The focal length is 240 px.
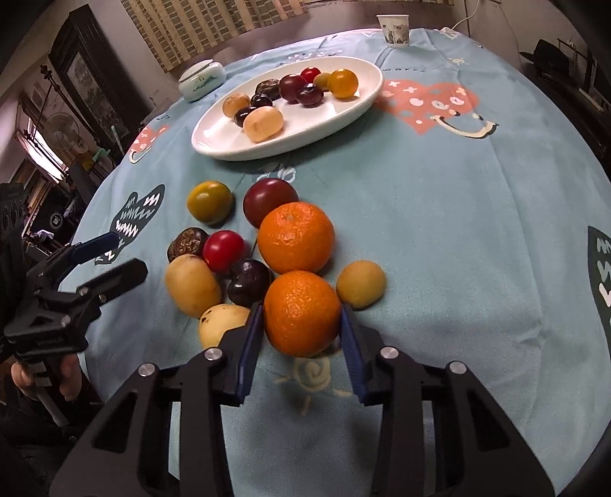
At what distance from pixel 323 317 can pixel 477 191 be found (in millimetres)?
147

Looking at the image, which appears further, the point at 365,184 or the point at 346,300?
the point at 365,184

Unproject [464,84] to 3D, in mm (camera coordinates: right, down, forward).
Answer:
(221, -226, 201)

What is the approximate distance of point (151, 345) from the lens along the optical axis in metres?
0.160

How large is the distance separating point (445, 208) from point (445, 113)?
0.460ft

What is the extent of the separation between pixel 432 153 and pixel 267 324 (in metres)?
0.185

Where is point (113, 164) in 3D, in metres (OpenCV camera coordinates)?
(-1.572, -0.712, 1.380)

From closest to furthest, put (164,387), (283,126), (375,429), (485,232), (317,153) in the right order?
(164,387) < (375,429) < (485,232) < (317,153) < (283,126)

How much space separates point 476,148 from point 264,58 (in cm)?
62.3

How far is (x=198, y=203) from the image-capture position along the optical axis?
0.183 meters

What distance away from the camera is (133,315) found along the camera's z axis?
0.183 meters

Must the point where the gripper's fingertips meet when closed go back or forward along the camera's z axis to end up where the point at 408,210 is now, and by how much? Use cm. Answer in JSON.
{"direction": "forward", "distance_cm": 2.2}

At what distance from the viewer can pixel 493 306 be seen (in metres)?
0.100

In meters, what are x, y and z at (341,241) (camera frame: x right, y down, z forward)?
(0.026, -0.006, 0.156)

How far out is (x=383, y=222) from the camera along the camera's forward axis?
0.501ft

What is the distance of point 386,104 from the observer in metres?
0.220

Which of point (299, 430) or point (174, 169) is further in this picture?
point (174, 169)

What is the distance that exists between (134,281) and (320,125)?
0.182 m

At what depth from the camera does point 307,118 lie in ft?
0.781

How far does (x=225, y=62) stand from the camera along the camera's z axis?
3.098 feet

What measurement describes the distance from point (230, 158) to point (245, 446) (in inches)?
9.50

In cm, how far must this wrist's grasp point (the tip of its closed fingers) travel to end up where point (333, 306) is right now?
2.7

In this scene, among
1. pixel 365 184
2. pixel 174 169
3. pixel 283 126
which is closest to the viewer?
pixel 365 184

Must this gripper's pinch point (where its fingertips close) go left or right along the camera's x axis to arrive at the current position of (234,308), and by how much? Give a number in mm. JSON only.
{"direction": "left", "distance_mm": 39}

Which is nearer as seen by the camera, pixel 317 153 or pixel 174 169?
pixel 317 153

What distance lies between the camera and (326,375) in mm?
116

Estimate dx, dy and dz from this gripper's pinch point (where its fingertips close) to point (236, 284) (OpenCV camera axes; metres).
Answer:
(-0.041, -0.016, 0.009)
